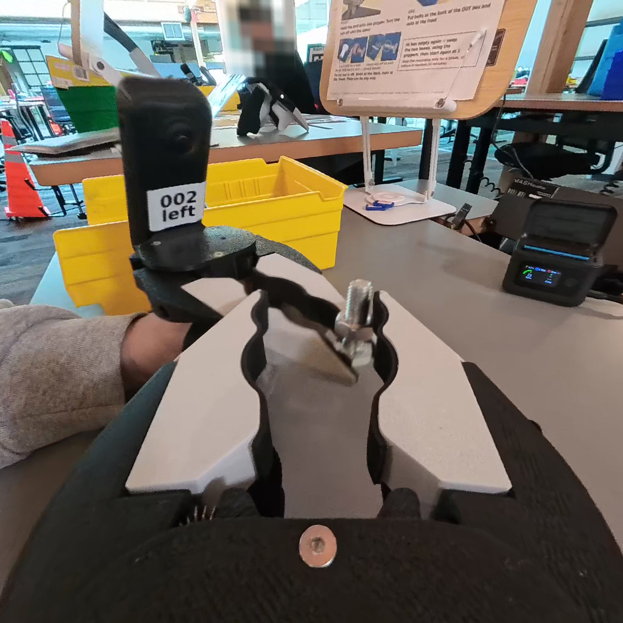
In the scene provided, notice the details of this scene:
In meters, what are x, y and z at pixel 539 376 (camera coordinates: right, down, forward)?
(0.185, 0.053, 0.254)

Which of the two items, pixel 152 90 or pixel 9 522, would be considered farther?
pixel 9 522

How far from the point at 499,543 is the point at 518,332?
0.299 meters

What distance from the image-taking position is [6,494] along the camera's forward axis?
0.660ft

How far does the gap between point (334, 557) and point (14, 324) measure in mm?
276

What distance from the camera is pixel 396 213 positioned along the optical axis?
58.3 centimetres

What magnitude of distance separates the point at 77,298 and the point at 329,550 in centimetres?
35.2

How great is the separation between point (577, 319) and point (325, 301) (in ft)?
0.956

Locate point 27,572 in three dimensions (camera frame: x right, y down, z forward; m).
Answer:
(-0.044, 0.041, 0.051)

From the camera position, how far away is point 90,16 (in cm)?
46.9

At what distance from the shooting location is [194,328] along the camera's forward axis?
177 mm

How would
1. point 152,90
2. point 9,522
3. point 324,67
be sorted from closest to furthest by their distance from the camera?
1. point 152,90
2. point 9,522
3. point 324,67

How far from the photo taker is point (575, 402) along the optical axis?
231 mm

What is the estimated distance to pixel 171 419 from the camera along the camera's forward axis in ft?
0.250

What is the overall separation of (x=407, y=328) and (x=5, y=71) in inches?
294.48

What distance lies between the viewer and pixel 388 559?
0.047m

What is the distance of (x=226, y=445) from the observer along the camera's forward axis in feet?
0.228

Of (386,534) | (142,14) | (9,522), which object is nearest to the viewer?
(386,534)

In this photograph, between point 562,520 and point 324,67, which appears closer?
point 562,520

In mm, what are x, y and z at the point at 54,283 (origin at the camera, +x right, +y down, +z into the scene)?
(-329, -36, 428)

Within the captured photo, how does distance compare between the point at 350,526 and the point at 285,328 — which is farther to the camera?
the point at 285,328

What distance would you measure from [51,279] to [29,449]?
0.300 meters

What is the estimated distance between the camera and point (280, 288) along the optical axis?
19.1 centimetres
